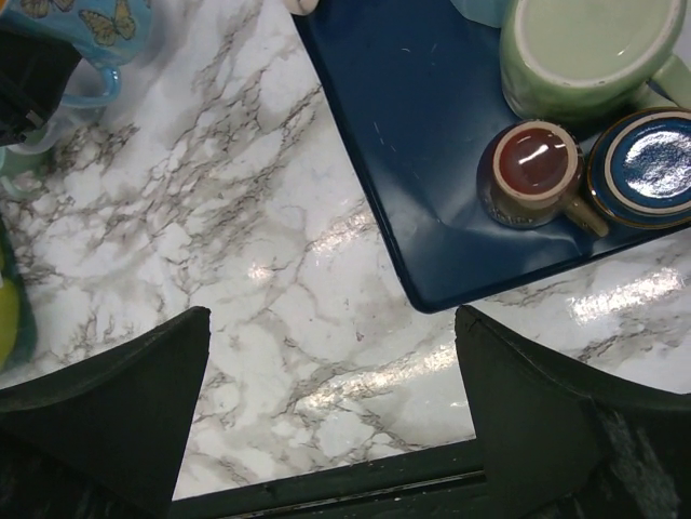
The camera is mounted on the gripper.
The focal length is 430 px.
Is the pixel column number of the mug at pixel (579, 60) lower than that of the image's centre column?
no
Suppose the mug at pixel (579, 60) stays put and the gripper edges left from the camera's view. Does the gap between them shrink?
no
